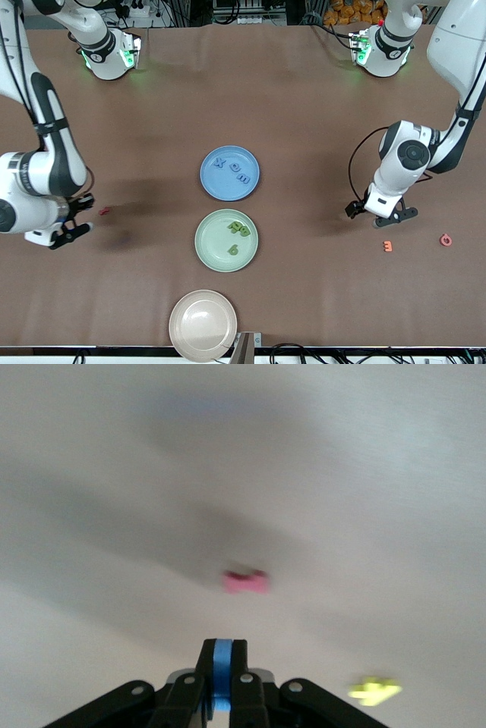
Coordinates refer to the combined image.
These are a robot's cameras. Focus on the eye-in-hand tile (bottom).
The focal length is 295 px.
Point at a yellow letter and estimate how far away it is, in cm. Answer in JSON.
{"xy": [374, 691], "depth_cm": 25.1}
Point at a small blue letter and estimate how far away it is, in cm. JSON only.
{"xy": [220, 665], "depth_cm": 13.0}
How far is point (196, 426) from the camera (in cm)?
18.7
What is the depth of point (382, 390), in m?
0.17
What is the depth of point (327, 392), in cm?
16.9
